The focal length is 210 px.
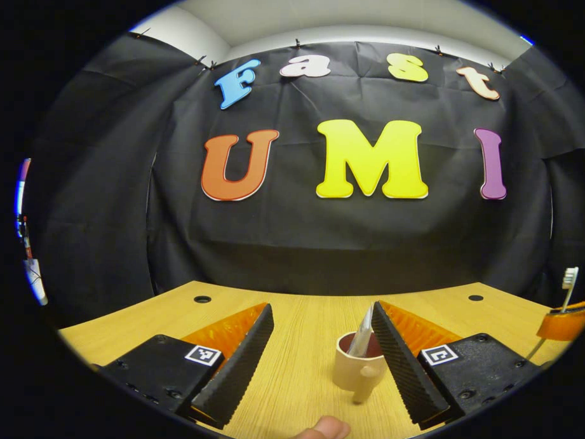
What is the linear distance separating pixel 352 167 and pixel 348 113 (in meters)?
0.231

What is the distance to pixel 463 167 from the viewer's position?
1.546 feet

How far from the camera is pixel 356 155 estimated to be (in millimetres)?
560

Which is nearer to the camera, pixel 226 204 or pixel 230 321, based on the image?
pixel 230 321

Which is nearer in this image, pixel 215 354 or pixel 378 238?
pixel 215 354

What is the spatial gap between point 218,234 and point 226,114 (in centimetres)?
53.0

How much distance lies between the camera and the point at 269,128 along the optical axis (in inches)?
25.48

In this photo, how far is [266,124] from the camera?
2.141 ft

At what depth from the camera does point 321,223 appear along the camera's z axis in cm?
57.2

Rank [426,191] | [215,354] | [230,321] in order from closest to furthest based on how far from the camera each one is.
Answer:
[215,354]
[230,321]
[426,191]

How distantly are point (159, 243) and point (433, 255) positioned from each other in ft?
3.152

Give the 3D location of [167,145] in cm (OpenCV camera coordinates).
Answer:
(-53.7, -34.1, 67.8)

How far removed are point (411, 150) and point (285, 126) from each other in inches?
16.84

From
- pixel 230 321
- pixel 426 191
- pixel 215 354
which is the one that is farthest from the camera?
pixel 426 191

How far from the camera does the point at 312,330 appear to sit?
1.163 ft

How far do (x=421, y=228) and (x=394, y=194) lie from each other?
0.141m

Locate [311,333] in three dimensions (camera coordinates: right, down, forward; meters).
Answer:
(0.028, 0.256, 0.344)

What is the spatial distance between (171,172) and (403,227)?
0.842 m

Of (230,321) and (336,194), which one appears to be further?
(336,194)

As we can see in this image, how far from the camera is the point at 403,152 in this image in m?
0.531

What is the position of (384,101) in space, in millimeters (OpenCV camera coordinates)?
(307, -489, 557)

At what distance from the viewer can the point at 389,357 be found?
3.12 inches

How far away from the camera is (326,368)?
22.8 cm
